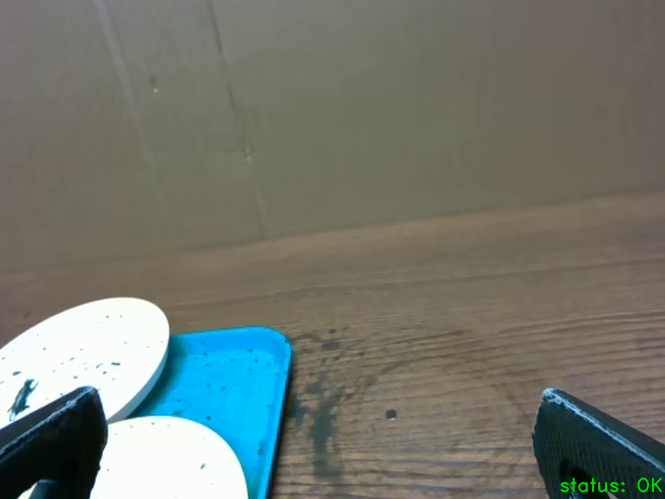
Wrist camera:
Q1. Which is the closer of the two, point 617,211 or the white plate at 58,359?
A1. white plate at 58,359

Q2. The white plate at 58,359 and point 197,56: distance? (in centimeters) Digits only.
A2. 38.3

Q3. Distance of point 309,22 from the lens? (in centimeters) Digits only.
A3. 52.7

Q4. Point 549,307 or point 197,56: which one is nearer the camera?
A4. point 549,307

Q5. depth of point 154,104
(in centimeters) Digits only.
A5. 58.0

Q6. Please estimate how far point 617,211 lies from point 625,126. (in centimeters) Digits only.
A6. 10.5

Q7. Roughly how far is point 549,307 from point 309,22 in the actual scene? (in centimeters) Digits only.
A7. 40.6

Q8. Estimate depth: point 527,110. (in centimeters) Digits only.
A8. 55.1

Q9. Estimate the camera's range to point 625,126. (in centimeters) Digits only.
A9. 55.1

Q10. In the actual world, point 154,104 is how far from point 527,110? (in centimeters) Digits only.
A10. 47.2

